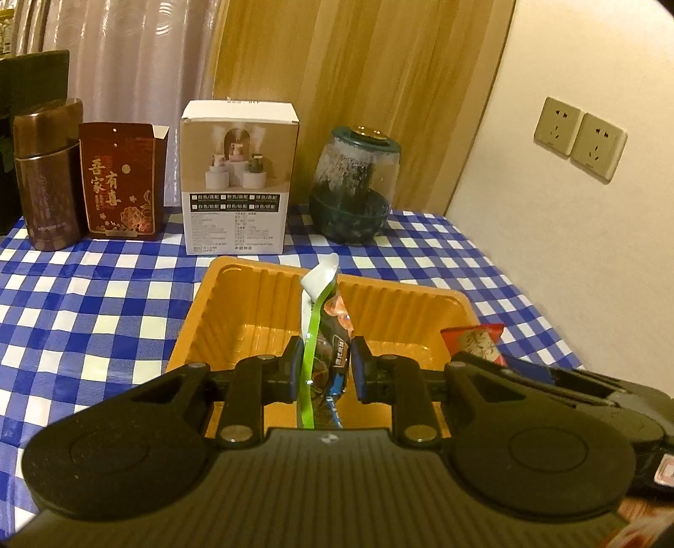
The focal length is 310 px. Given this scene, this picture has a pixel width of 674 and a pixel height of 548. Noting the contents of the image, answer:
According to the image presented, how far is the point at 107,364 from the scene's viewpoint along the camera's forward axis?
23.2cm

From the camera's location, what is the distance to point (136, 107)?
3.252ft

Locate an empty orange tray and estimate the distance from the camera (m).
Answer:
[261,312], 0.316 m

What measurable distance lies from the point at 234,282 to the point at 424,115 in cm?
44.9

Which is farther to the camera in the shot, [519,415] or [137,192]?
[137,192]

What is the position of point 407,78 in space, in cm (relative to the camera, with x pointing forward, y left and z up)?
(45.6, -13.5, 32.1)

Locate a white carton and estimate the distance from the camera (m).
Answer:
(238, 181), 0.348 m

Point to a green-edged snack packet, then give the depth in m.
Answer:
[320, 320], 0.151 m

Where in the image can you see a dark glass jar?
(353, 186)

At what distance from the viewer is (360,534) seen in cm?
3.5

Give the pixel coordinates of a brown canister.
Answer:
(44, 181)

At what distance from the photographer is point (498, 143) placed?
0.52m

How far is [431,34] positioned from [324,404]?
565 mm

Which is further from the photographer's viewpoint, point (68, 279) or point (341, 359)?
point (68, 279)

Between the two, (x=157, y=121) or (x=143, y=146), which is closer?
(x=143, y=146)

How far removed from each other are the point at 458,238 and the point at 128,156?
588mm

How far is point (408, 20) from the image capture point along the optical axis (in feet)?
1.27

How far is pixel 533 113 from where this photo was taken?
430 mm

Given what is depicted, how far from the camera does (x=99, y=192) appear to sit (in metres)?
0.32

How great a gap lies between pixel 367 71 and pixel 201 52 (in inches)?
36.03

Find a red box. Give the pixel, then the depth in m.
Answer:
(120,181), 0.325 m

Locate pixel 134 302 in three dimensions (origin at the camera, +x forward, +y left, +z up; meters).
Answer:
(0.299, 0.215, -0.040)

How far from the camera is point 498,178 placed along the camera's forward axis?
535 mm
